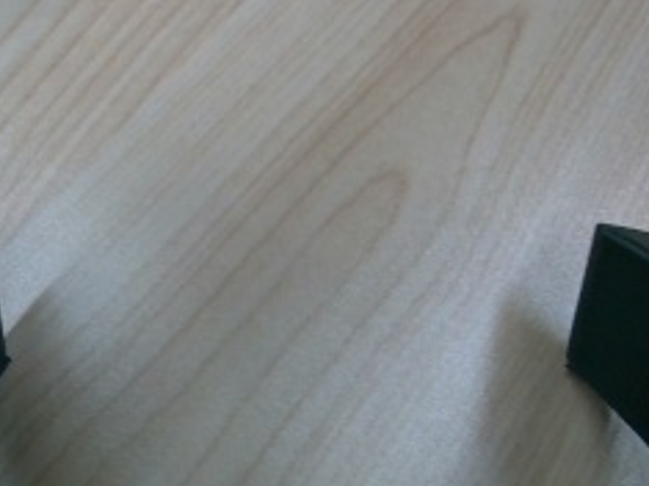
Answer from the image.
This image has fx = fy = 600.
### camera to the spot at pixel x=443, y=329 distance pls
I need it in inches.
I'd say 4.0 inches.

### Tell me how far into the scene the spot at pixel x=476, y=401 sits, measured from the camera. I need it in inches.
Somewhere near 3.9 inches.

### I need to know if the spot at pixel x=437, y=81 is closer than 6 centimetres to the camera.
No

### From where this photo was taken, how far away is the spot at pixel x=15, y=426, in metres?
Roughly 0.086 metres from the viewpoint.

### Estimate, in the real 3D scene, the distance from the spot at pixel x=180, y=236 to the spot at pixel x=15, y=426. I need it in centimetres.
4.0 centimetres or so.

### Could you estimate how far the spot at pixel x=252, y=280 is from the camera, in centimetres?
The camera is 10.1 centimetres from the spot at pixel x=252, y=280.

